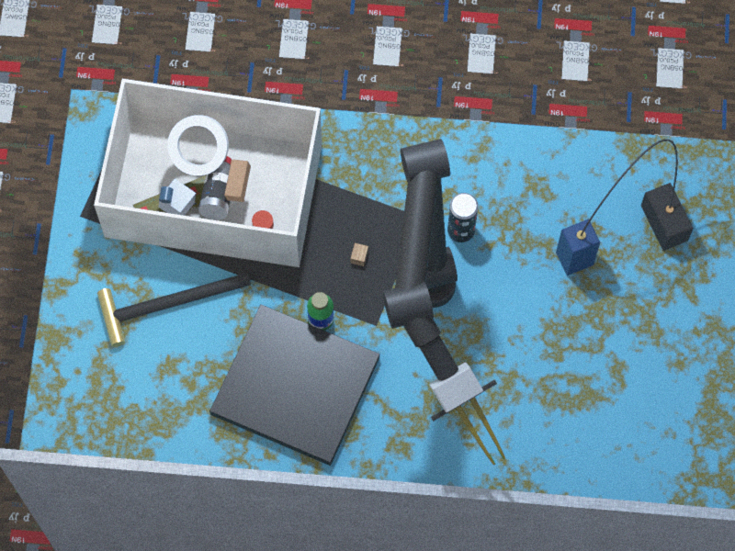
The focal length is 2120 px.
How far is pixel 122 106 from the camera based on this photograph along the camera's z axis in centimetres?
401.9

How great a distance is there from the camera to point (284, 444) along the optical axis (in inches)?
154.42

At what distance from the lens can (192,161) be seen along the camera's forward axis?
13.542 ft

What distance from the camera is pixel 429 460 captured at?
12.899 feet

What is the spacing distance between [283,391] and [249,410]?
73 millimetres

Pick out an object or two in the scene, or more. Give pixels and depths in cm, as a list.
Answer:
- bottle (216, 193): 398.4 cm

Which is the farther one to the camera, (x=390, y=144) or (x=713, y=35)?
(x=713, y=35)

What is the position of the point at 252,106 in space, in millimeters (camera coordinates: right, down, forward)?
(-218, -321, 4009)

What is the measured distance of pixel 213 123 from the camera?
3976mm

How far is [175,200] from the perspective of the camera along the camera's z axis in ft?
13.11

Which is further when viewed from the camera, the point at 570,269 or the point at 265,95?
the point at 265,95

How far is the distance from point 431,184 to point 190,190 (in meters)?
0.56

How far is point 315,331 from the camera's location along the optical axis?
13.078ft

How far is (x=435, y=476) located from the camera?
12.867 ft

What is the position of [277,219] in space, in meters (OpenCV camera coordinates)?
(-0.175, -0.109, 4.088)

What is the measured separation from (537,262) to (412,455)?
451 millimetres

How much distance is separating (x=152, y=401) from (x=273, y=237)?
1.266 feet

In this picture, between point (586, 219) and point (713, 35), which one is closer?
point (586, 219)
